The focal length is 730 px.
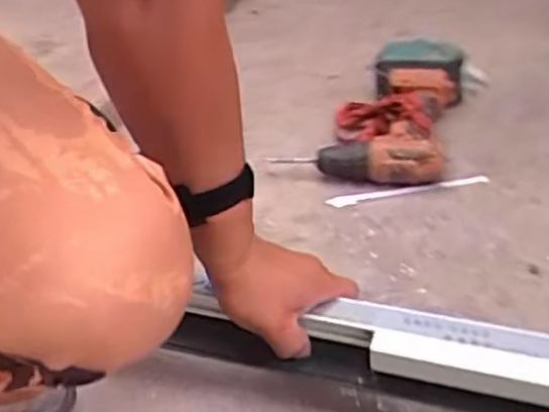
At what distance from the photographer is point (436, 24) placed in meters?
1.29

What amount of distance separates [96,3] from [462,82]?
0.73 metres

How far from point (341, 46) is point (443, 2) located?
27.3 cm

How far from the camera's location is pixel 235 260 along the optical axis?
59.6cm

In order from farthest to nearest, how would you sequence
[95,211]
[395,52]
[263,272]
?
[395,52], [263,272], [95,211]

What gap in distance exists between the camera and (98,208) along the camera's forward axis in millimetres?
341

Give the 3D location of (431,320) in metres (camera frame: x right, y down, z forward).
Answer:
(0.127, 0.093, 0.585)

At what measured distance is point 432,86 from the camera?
972 millimetres

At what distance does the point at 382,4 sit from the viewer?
1.37 metres

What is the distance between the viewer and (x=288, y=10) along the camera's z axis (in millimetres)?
1375

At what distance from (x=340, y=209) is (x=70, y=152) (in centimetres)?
56.2

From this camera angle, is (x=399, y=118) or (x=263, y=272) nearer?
(x=263, y=272)

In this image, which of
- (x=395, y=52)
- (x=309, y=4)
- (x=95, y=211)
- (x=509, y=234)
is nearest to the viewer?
(x=95, y=211)

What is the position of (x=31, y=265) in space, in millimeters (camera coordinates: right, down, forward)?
(-104, 25, 320)

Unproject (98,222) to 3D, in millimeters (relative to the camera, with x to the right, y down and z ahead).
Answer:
(-80, 8, 337)

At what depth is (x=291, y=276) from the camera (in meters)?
0.60

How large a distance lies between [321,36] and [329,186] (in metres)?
0.43

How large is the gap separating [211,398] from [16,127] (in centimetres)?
39.8

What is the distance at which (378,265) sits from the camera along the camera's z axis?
79.9 cm

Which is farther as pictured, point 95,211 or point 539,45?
point 539,45

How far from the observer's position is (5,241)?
0.32 meters

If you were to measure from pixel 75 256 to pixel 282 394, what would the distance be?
1.278ft

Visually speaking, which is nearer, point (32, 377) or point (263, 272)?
point (32, 377)
